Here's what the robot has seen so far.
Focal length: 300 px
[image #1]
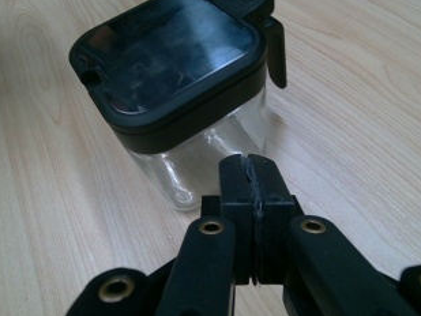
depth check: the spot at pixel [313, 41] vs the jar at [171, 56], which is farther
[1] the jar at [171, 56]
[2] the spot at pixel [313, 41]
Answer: 2
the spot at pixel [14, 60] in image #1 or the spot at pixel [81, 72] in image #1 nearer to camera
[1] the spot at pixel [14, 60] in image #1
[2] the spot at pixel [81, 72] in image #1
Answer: 2
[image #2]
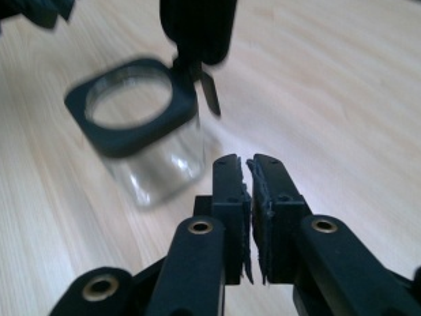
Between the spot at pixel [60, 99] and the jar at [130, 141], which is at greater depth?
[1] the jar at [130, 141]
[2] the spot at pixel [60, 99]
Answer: 2
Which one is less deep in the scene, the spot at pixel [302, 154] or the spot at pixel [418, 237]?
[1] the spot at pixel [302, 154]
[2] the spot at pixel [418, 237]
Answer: 2
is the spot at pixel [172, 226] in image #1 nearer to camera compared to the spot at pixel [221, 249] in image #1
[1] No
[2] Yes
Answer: 1
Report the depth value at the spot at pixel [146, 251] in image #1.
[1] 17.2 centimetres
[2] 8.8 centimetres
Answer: 1
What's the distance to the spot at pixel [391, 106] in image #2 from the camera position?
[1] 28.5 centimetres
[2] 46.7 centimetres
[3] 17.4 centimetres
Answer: 1
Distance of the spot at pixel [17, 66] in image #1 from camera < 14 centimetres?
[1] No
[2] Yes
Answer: 1
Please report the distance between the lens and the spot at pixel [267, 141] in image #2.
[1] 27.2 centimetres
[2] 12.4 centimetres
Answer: 1
